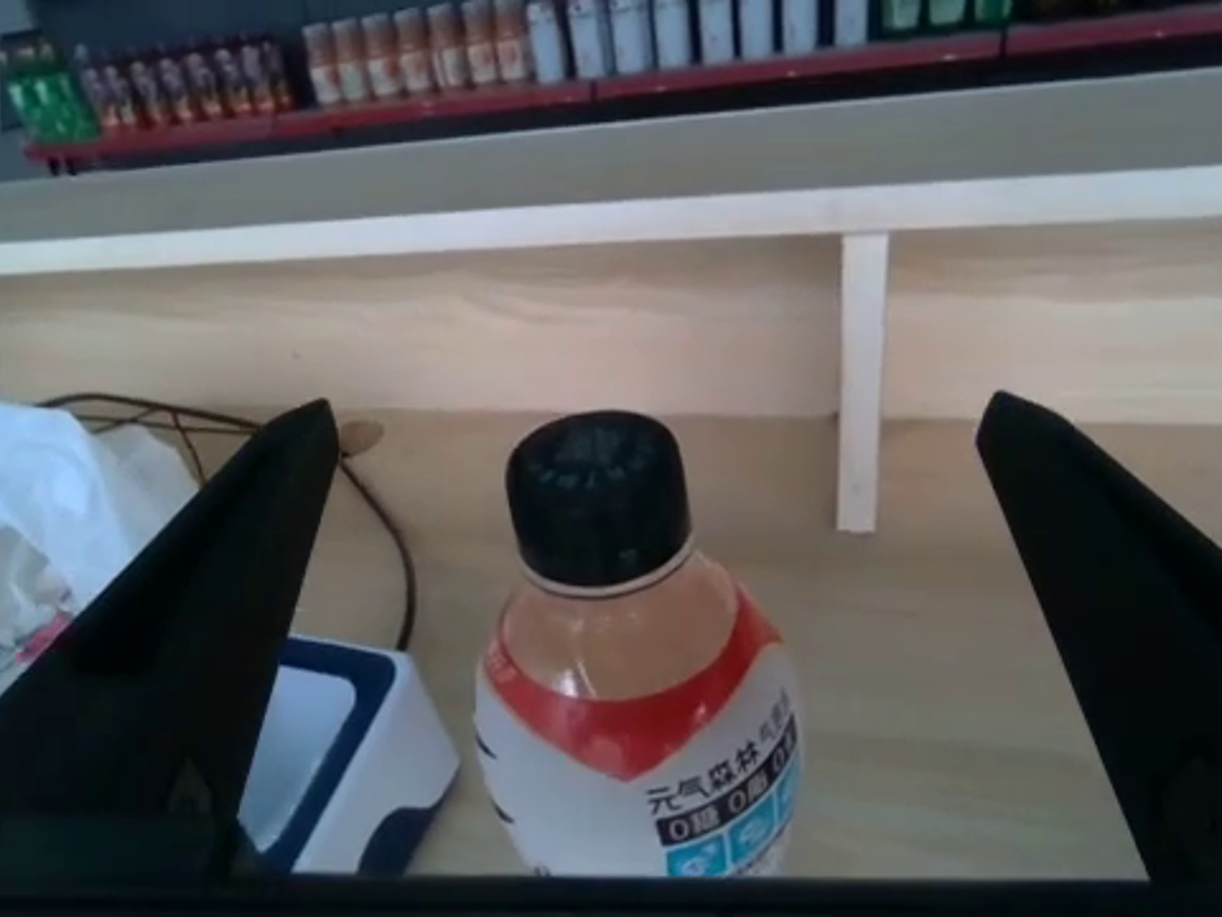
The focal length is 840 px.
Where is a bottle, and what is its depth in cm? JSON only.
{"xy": [637, 686], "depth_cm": 13.2}
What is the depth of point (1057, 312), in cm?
42.7
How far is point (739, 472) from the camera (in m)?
0.454
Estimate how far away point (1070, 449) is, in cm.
10.3
